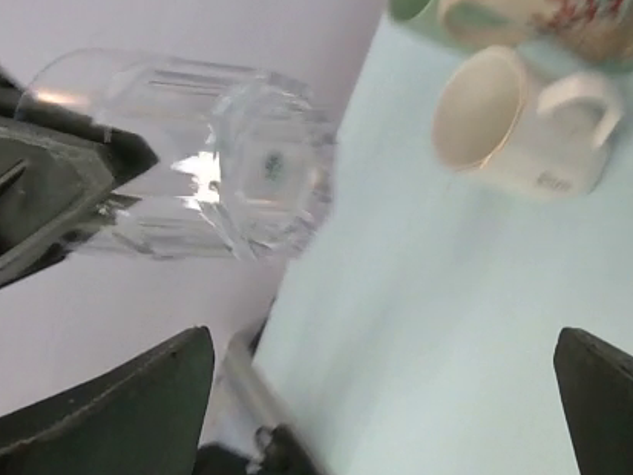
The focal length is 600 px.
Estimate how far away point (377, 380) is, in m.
0.590
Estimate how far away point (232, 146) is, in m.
0.192
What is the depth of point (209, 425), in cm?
89.5
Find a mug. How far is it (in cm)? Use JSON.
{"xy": [526, 134], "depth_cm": 35.9}
